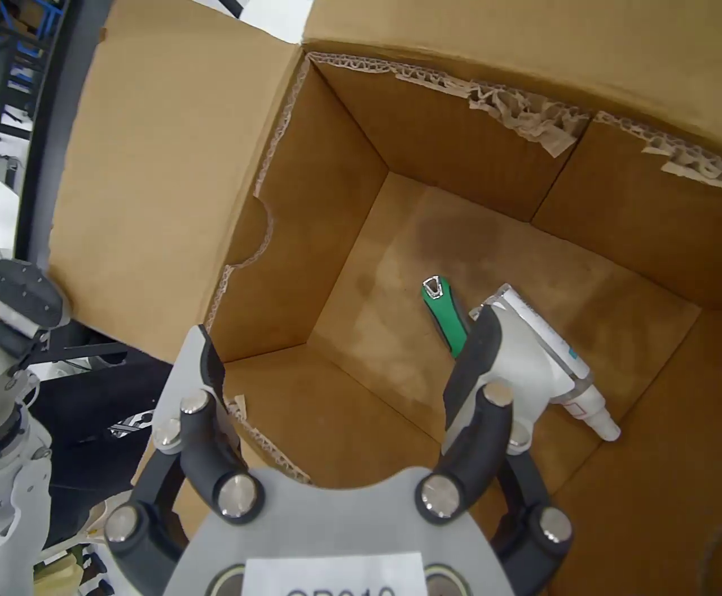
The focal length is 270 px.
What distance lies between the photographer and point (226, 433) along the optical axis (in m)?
0.080

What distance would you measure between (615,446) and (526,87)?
0.244 meters

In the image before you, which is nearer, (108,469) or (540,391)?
(540,391)

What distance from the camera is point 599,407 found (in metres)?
0.187

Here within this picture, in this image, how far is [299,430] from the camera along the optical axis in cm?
19.9

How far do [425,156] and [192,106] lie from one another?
0.539 feet

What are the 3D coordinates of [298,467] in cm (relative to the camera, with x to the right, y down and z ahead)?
(-3.5, 10.8, 17.3)

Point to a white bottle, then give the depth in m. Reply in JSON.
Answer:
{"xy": [555, 349], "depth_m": 0.196}

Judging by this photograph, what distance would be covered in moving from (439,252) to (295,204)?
143mm

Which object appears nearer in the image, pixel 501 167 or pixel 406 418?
pixel 501 167

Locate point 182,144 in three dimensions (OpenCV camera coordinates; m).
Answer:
(-0.111, -0.099, 0.169)

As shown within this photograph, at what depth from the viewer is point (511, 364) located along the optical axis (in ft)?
0.254

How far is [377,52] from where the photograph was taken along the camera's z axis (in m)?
0.131

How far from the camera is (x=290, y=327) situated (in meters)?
0.287

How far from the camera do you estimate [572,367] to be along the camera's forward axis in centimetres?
19.1

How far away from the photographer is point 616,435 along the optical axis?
185 mm

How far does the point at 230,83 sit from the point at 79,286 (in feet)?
0.599
